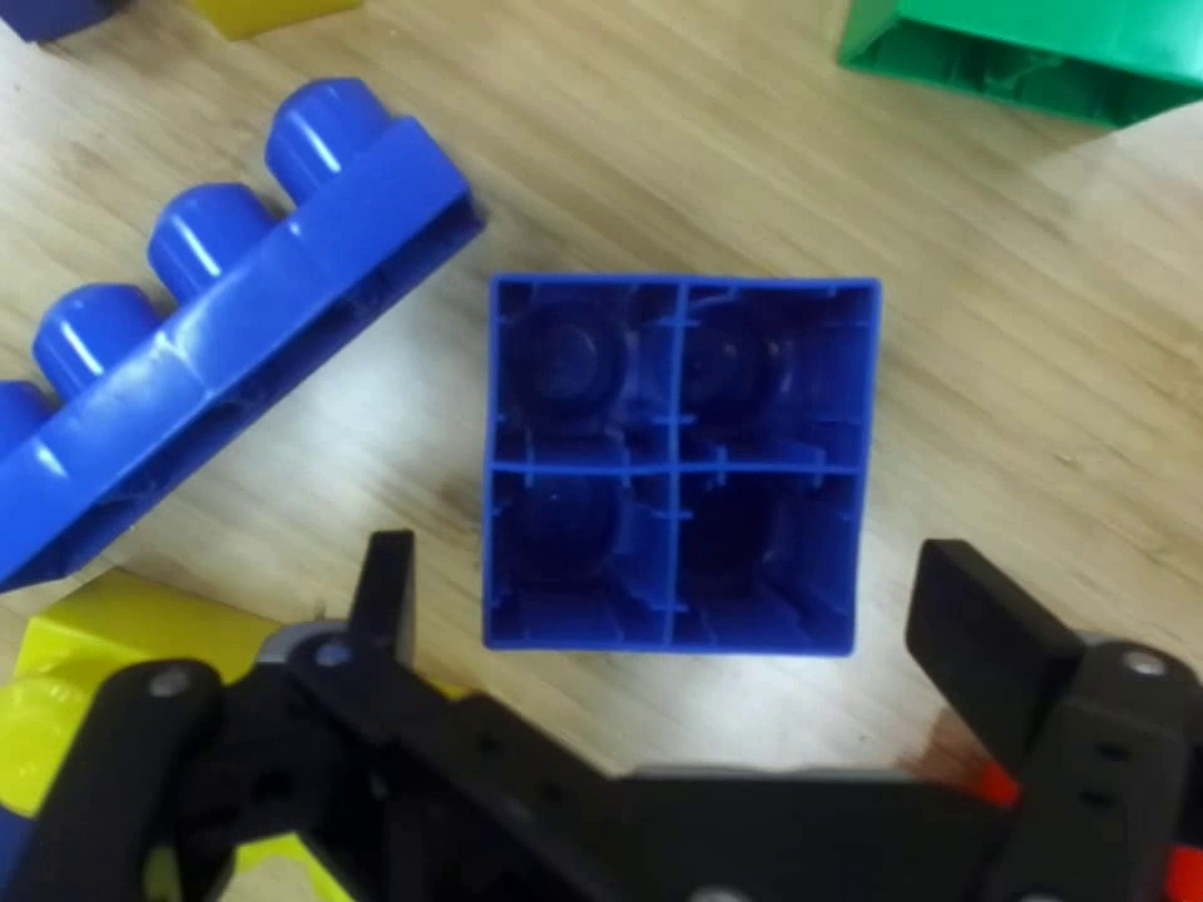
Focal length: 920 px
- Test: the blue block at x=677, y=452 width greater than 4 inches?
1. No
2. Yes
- 1.
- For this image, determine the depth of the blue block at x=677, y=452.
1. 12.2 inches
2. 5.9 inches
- 2.
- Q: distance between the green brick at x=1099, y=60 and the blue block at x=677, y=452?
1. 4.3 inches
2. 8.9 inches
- 1.
